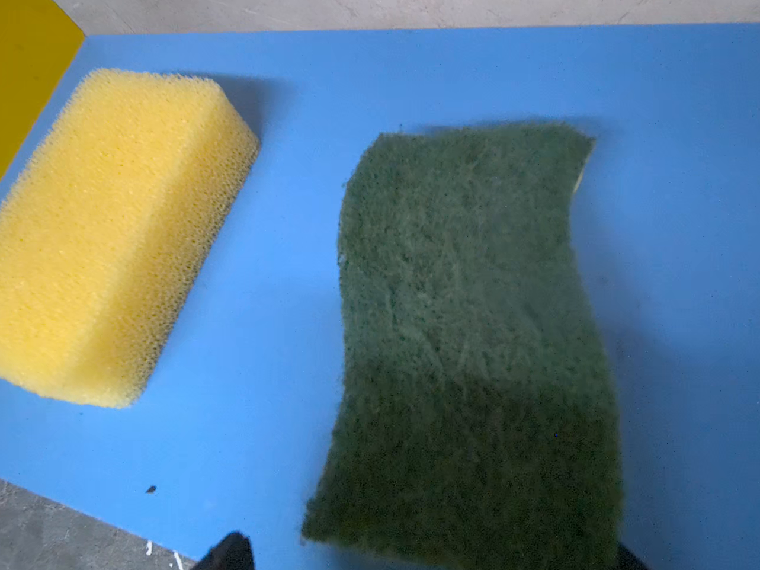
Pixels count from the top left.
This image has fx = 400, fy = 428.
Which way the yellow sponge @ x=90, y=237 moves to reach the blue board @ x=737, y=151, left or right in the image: right.
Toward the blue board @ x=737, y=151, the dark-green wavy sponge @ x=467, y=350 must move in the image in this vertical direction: up.
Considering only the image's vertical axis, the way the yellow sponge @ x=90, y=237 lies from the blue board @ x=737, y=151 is down.
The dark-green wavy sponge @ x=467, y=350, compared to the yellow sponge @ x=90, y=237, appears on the right side in the image.
